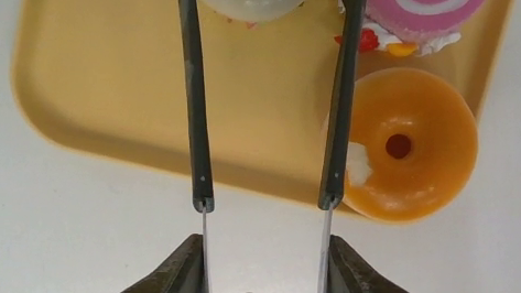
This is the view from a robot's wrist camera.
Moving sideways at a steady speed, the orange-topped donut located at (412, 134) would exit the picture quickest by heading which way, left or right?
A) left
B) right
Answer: B)
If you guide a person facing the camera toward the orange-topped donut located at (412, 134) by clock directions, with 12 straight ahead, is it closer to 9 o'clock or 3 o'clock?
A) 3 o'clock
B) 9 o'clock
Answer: B)
